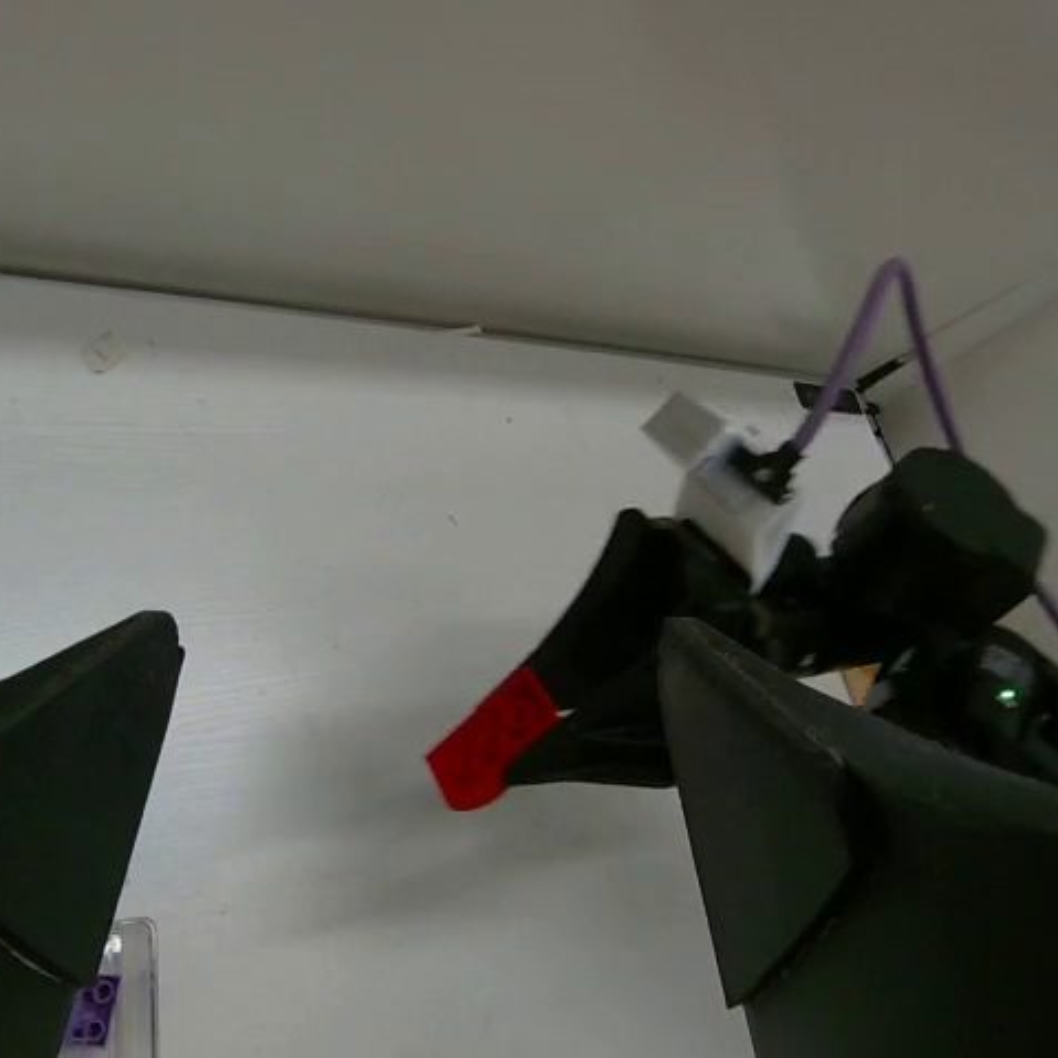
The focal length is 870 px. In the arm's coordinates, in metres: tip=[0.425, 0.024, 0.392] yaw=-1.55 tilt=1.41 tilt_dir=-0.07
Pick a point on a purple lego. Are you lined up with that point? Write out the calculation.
Purple lego: at (95, 1012)
Where the gripper would land if lowered straight down: (89, 884)
Error right in the picture ≈ 0.014 m
Error up in the picture ≈ -0.058 m
Picture right, in the arm's axes = (cos(yaw), sin(yaw)) = (cos(-1.55), sin(-1.55)) = (0.021, -1.000)
Picture up, in the arm's axes = (-sin(yaw), cos(yaw)) = (1.000, 0.021)
Move = error right × picture right + error up × picture up = 0.014 × (0.021, -1.000) + (-0.058) × (1.000, 0.021) = (-0.058, -0.015) m
Target = tip + move = (0.425, 0.024) + (-0.058, -0.015) = (0.367, 0.009) m
Distance to move = √((-0.058)² + (-0.015)²) = 0.060 m
Lined up (within 0.02 m)? 0.060 ≥ 0.02, so no
